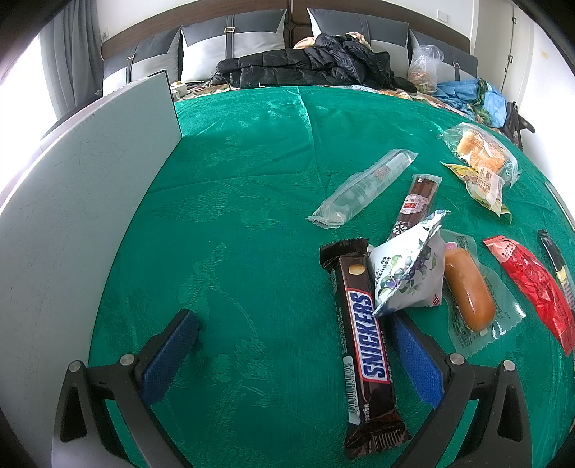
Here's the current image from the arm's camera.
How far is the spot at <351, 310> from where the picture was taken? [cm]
9.6
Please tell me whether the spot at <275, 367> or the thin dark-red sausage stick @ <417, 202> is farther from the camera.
thin dark-red sausage stick @ <417, 202>
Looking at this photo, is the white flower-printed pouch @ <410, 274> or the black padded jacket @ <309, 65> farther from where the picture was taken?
black padded jacket
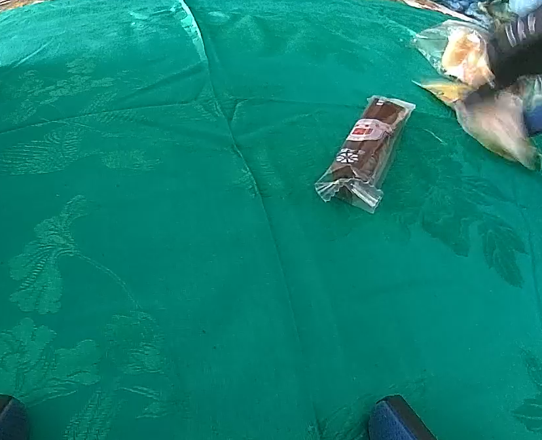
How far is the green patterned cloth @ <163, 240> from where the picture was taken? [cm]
14.6
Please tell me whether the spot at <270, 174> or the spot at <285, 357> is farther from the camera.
spot at <270, 174>
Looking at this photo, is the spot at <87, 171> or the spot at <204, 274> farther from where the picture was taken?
spot at <87, 171>
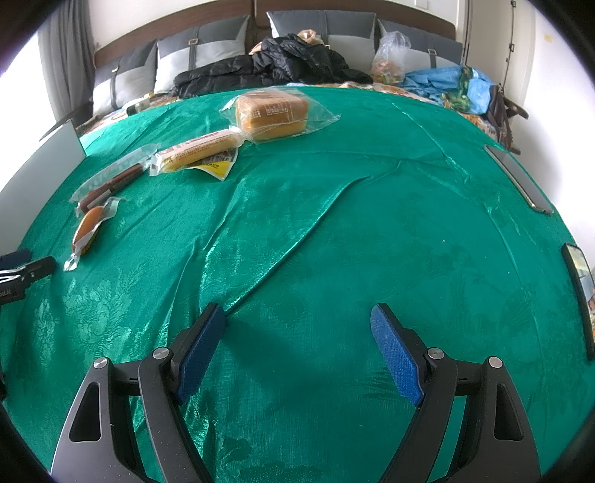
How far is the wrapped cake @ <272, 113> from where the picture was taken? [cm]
21.3
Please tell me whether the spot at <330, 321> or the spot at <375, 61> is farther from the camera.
spot at <375, 61>
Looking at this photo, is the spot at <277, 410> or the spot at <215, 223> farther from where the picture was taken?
spot at <215, 223>
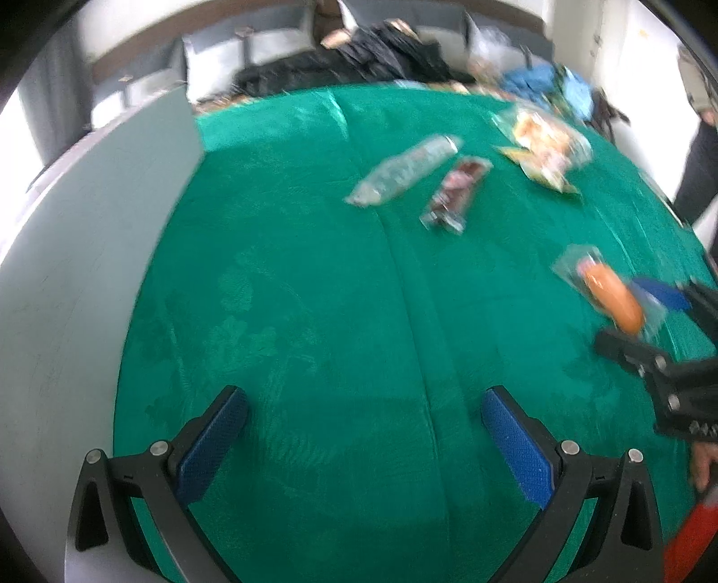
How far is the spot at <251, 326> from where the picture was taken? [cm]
13.0
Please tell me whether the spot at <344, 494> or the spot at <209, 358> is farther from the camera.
spot at <209, 358>
